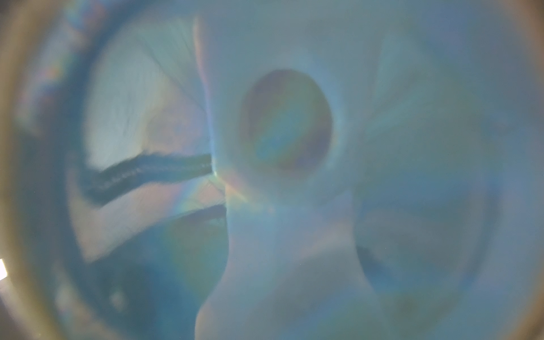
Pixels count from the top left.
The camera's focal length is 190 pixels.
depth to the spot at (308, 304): 84 millimetres
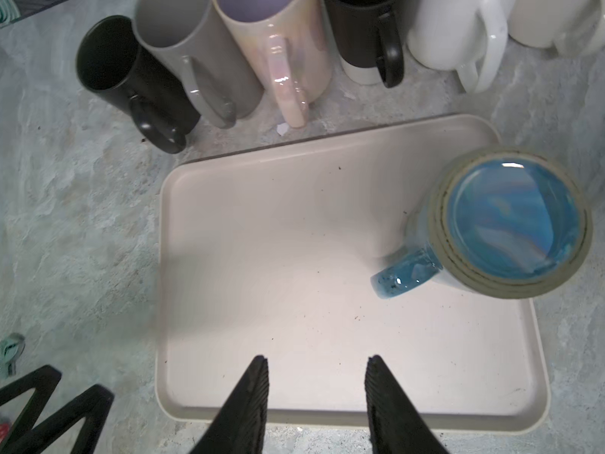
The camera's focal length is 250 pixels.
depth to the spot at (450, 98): 271 millimetres
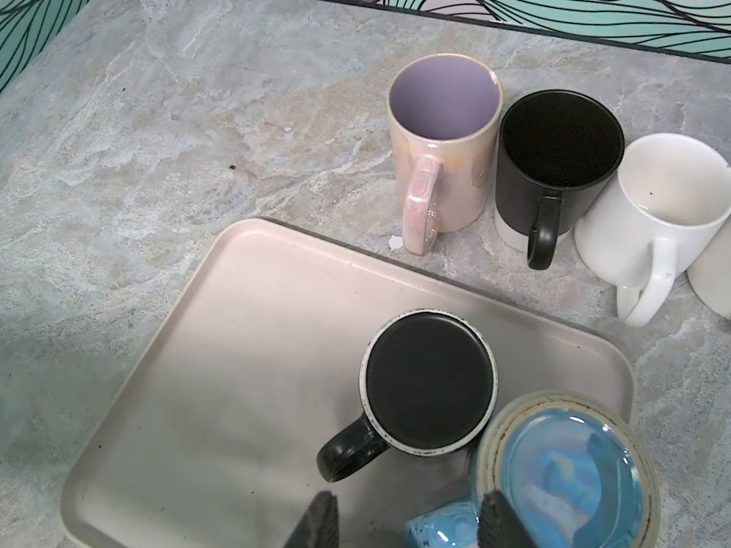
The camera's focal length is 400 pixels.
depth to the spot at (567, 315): 331 millimetres
